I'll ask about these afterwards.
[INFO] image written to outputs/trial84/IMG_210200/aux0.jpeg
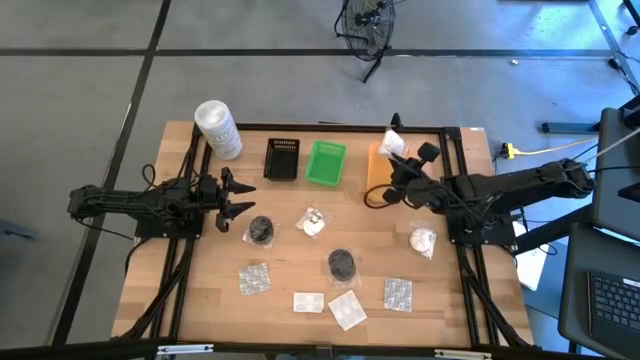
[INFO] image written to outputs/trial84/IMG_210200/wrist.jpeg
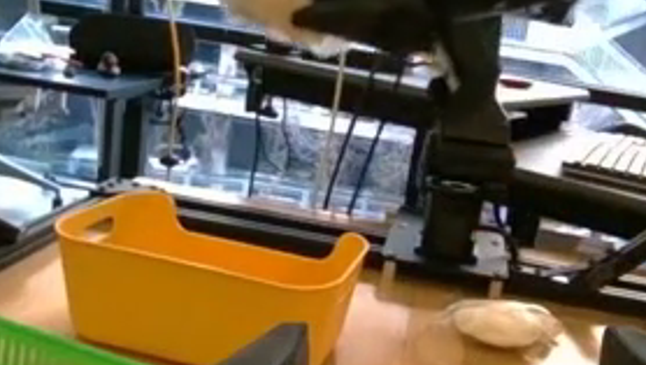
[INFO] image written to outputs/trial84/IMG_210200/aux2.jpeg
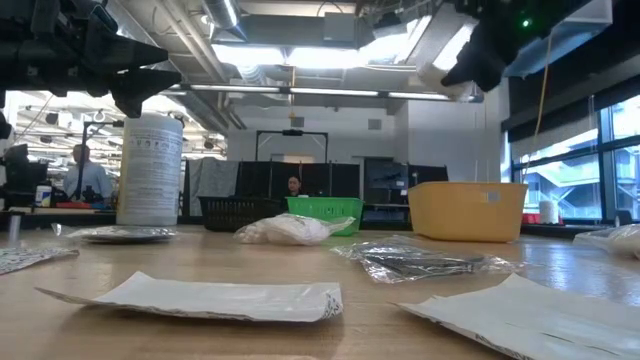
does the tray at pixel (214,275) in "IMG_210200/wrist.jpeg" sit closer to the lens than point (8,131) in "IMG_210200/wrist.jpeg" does Yep
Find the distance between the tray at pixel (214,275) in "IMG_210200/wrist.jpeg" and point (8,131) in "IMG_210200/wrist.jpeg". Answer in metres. Approximately 3.33 meters
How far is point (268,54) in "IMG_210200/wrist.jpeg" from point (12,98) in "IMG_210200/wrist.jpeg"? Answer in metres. Approximately 2.11 meters
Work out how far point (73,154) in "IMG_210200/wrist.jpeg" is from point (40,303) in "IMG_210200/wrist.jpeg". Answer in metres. Approximately 3.07 meters
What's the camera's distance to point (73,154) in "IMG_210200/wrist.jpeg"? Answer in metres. Approximately 3.50 meters
